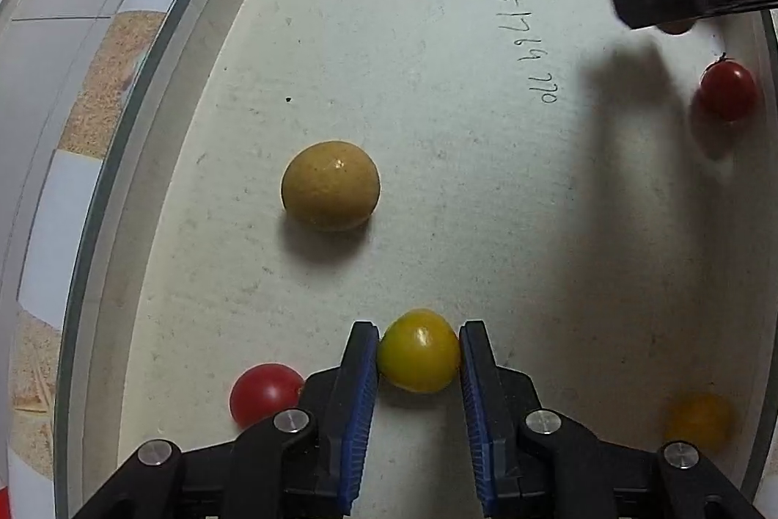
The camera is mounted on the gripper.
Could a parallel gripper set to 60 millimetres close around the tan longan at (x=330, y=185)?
Yes.

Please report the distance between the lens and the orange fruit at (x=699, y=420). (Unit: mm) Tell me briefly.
In this image, the depth of the orange fruit at (x=699, y=420) is roughly 113 millimetres.

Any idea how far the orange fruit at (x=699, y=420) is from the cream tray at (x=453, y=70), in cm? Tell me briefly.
The distance from the orange fruit at (x=699, y=420) to the cream tray at (x=453, y=70) is 14.1 centimetres.

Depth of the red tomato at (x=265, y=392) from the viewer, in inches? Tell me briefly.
The red tomato at (x=265, y=392) lies at roughly 4.3 inches from the camera.

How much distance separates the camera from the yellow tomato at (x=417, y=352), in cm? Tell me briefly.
Looking through the camera, the yellow tomato at (x=417, y=352) is about 10.8 centimetres away.

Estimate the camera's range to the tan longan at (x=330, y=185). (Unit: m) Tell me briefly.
The z-distance from the camera to the tan longan at (x=330, y=185) is 0.115 metres.

